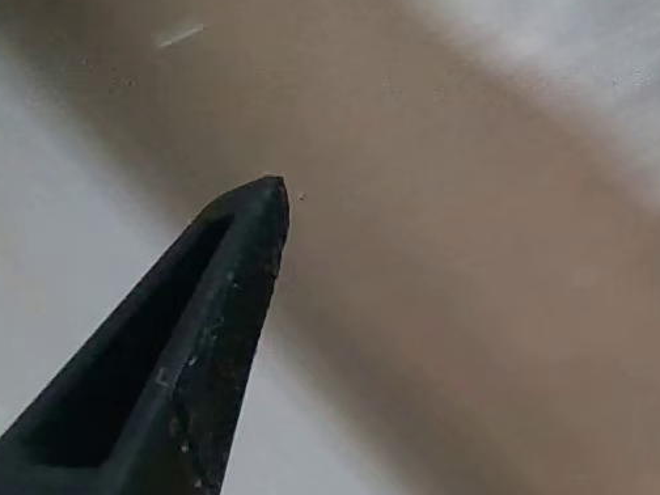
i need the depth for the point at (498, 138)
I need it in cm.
Around 37.3 cm.
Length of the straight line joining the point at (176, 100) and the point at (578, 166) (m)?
About 0.396 m, straight-line.
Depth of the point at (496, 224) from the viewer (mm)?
It's roughly 424 mm from the lens.
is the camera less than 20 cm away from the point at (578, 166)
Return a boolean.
False
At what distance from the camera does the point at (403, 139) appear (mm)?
Estimated at 445 mm.
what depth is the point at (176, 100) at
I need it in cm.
It's roughly 66.6 cm from the lens.
